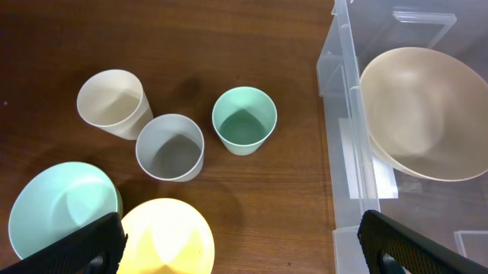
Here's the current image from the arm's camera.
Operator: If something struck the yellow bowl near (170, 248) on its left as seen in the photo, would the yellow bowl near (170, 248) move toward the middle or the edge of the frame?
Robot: the middle
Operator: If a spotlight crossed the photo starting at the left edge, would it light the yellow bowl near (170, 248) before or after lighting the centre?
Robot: before
